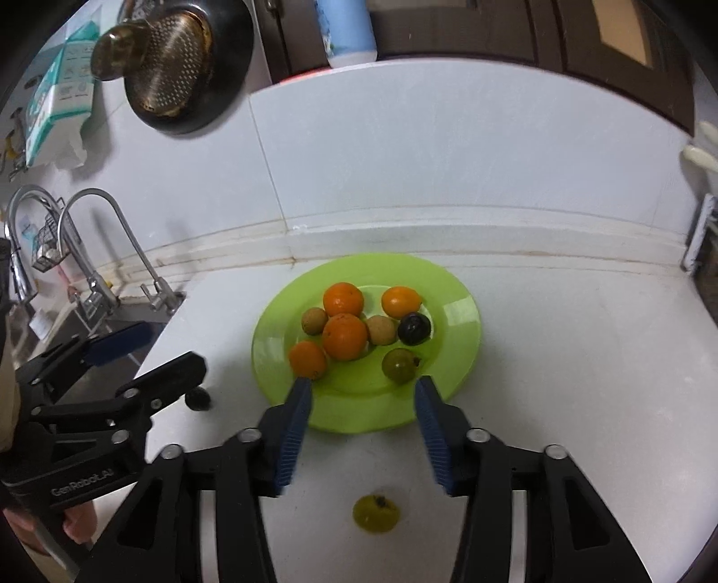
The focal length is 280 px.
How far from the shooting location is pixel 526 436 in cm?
16.8

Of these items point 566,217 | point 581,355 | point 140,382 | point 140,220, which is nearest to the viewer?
point 140,382

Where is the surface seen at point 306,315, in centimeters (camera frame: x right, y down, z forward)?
(-5.4, 0.8, 26.6)

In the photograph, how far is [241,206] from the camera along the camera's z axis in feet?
1.167

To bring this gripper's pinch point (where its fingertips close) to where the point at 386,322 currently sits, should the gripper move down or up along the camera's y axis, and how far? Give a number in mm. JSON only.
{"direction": "up", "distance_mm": 24}

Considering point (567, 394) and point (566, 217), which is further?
point (566, 217)

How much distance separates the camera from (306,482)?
173 millimetres

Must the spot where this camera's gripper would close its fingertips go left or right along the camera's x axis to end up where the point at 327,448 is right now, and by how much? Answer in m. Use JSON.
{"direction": "left", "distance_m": 0.028}

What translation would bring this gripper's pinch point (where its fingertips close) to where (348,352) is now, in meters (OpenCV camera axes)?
(-0.013, 0.000, 0.097)

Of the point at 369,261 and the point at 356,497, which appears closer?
the point at 356,497

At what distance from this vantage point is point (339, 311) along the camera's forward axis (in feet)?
0.848

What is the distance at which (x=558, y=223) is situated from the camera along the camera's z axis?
0.288 meters

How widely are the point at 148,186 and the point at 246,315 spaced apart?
0.310 metres

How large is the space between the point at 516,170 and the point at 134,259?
72.2cm

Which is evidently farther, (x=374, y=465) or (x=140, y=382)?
(x=374, y=465)

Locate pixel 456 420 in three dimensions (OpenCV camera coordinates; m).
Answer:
(0.031, 0.038, 0.084)

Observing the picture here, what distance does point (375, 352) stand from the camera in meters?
0.247

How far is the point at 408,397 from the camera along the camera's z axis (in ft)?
0.659

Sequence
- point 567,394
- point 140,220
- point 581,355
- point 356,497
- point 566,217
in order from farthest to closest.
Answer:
point 140,220 > point 566,217 > point 581,355 > point 567,394 > point 356,497

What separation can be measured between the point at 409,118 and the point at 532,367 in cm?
28.2

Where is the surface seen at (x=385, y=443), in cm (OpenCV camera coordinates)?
(1.7, 10.2, 19.0)

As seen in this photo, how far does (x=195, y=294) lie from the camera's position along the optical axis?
1.256 feet

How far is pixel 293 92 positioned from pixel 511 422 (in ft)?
1.280

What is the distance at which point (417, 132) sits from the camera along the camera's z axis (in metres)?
0.259

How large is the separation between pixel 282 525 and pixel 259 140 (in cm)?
39.8

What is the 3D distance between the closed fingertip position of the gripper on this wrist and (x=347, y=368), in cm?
11.2

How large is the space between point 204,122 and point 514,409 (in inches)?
18.16
